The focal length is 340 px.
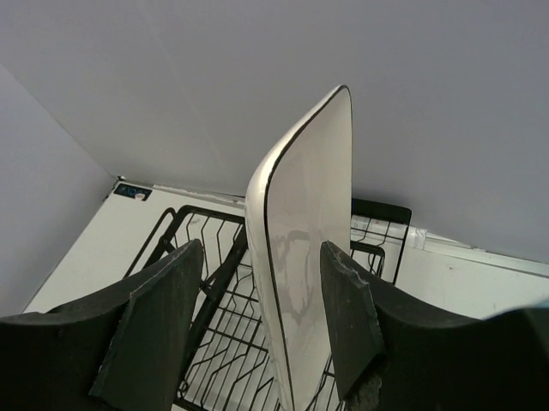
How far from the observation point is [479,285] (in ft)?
1.758

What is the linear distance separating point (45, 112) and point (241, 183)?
447mm

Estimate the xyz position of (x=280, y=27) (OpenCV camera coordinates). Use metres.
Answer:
(0.007, -0.215, 0.393)

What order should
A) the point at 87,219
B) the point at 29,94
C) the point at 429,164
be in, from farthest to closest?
the point at 87,219
the point at 29,94
the point at 429,164

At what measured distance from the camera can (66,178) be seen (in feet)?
2.564

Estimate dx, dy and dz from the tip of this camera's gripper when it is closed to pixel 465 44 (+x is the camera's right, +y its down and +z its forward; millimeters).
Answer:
(199, -184, 186)

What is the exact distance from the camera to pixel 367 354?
7.4 cm

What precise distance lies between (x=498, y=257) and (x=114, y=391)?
2.113 feet

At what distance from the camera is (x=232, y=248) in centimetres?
61.4

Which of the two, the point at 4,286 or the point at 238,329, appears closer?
the point at 238,329

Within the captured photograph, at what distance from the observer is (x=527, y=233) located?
0.510 m

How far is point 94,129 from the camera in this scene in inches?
28.39

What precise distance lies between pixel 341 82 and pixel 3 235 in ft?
2.382

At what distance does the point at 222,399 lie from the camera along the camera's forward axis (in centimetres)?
52.3

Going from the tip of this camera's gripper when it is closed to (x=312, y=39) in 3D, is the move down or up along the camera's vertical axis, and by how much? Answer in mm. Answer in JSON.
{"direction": "up", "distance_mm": 217}

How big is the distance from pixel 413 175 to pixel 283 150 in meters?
0.412

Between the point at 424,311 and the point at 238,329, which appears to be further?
the point at 238,329

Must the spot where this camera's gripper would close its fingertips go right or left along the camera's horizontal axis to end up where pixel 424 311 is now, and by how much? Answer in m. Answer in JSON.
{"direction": "right", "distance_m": 0.039}

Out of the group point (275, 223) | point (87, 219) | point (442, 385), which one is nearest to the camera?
point (442, 385)

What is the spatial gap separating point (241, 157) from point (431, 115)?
1.119 ft

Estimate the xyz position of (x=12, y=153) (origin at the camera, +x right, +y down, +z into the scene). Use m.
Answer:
(-0.529, -0.115, 0.668)

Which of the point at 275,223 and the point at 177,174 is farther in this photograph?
the point at 177,174

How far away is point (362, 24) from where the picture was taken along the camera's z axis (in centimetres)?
35.7

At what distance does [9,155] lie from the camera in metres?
0.663

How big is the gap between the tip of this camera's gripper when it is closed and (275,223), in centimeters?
2.6

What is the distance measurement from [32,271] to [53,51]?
0.485m

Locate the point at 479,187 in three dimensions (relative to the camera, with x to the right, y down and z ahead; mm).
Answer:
(296, -34, 480)
